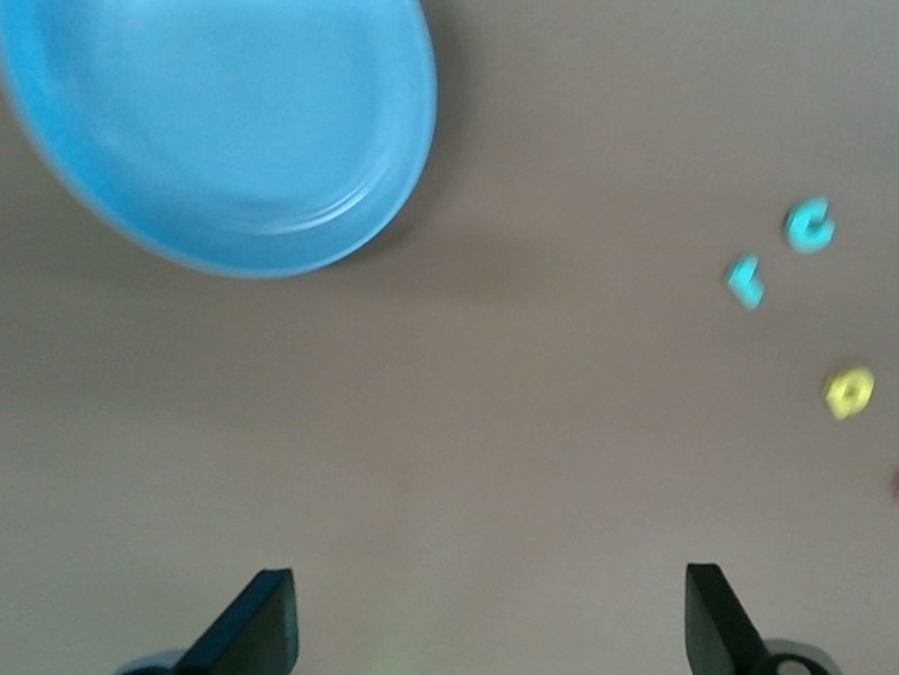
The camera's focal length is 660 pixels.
[request] What forward advance puts the fingertips level with the blue plate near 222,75? Tell me briefly.
[reply] 174mm ahead.
[request] How far back from the lens is the blue p-shaped letter near 809,229? Tell me briefly.
[reply] About 368mm from the camera.
[request] Does the blue plate appear on the left or right relative to the tool tip? Tell me briefly.
[reply] Easy: left.
[request] Sideways adjustment for the blue p-shaped letter near 809,229? Tell me briefly.
[reply] For the blue p-shaped letter near 809,229: 163mm to the right.
